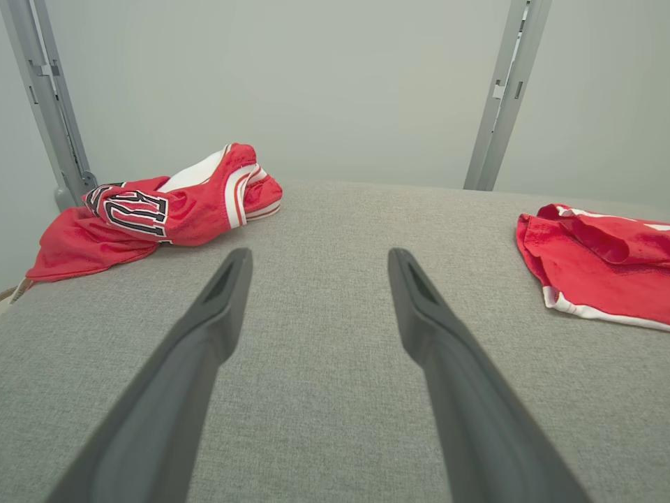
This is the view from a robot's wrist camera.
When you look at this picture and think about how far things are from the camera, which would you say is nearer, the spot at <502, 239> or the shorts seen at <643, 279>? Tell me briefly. Going with the shorts seen at <643, 279>.
